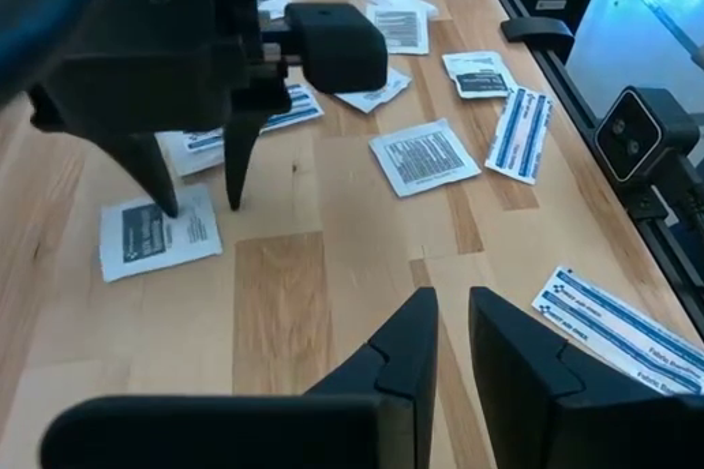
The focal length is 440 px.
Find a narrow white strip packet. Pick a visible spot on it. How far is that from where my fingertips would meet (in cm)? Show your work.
Where the fingertips would meet: pixel (456, 310), depth ≈ 11.0 cm
Narrow white strip packet: pixel (523, 126), depth ≈ 30.9 cm
Forward = object depth - fingertip depth = 30.9 - 11.0 = 19.9 cm
Right of the fingertips ≈ 6.5 cm
Down from the fingertips ≈ -9.4 cm
Total distance = √(forward² + right² + down²) = √(19.9² + 6.5² + (-9.4)²) = 22.9 cm
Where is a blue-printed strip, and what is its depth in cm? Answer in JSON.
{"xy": [605, 331], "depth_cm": 22.5}
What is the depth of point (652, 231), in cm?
26.8
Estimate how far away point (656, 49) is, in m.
1.992
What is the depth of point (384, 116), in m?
0.305
